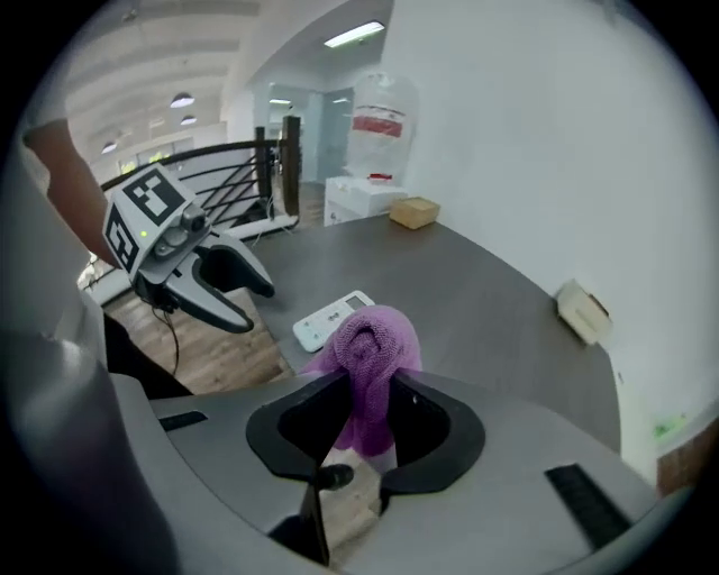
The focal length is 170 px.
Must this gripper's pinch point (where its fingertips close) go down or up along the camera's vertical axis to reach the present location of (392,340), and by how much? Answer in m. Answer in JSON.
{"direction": "up", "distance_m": 0.021}

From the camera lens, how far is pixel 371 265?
0.393 m

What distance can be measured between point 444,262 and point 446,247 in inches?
4.38

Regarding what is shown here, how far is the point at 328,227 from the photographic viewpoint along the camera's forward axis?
0.504 metres

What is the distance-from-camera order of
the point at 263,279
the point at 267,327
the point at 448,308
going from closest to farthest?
1. the point at 263,279
2. the point at 267,327
3. the point at 448,308

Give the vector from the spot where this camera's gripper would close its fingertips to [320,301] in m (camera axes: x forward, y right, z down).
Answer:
(0.183, -0.069, -0.025)

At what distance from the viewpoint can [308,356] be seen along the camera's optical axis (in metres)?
0.213

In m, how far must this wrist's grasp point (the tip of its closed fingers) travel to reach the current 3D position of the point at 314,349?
0.127

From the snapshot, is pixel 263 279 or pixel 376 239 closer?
pixel 263 279

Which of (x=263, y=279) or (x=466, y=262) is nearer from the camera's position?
(x=263, y=279)

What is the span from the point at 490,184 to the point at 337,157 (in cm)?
380.6

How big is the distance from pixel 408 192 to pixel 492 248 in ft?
1.547

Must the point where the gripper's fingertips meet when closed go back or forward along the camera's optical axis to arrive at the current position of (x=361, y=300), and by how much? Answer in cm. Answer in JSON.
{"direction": "forward", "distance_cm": 17.4}

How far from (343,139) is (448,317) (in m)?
4.135

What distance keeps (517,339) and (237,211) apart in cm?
308.9

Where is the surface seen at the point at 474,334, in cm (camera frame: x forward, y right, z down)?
(28.9, 21.3, 9.4)

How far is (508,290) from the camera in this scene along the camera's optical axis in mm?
428

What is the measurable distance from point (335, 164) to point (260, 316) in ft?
13.745

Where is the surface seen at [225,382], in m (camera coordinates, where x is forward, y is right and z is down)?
(0.746, -0.814, 0.566)

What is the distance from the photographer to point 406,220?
1.948 feet

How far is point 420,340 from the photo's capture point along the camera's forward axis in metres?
0.263

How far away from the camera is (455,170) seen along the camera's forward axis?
1.887 ft

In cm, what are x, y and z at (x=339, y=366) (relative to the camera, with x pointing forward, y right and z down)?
(9.9, -1.5, 5.1)

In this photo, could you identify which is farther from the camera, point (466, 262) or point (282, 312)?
point (466, 262)

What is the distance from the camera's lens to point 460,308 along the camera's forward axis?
0.336 metres

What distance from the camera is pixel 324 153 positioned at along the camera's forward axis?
11.052ft

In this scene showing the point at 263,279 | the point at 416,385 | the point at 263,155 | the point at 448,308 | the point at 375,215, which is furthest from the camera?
the point at 263,155
